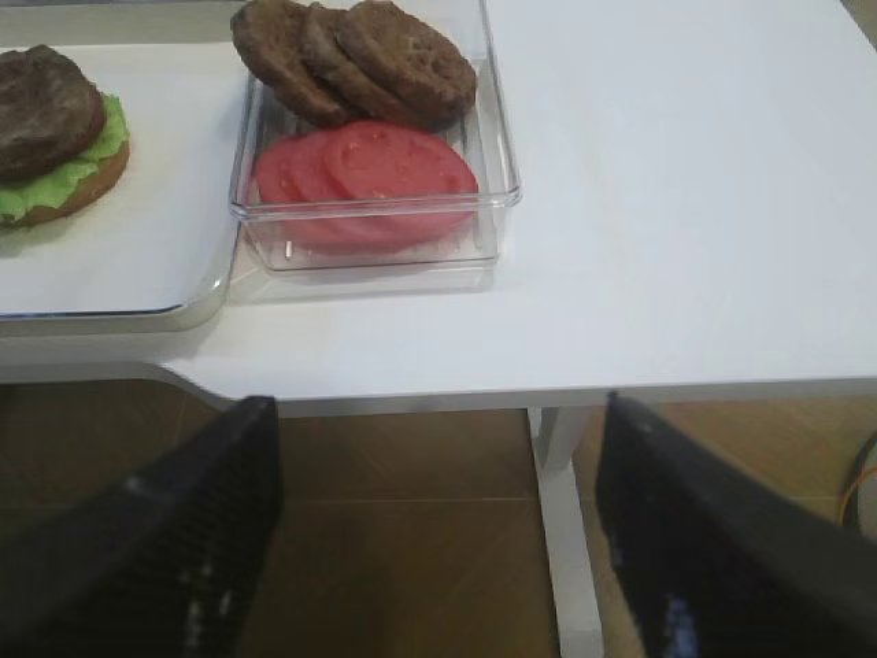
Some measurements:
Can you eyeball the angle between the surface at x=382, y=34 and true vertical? 50°.
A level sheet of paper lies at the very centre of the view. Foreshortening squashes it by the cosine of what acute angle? 34°.
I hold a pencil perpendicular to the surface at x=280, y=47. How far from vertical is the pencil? 44°.
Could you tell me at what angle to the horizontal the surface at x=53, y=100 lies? 7°.
